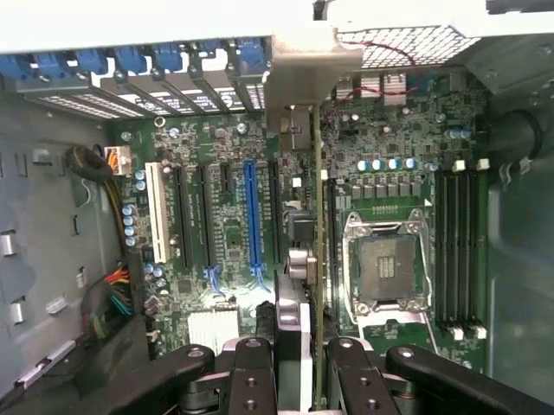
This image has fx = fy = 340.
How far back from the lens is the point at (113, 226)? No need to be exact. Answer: 30 centimetres
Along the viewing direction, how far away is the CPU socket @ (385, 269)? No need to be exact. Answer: 30 centimetres
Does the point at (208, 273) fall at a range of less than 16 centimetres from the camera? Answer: no
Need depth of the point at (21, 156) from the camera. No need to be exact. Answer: 19 centimetres
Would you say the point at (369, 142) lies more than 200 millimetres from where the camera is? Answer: yes
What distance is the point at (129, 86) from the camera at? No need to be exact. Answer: 20 centimetres
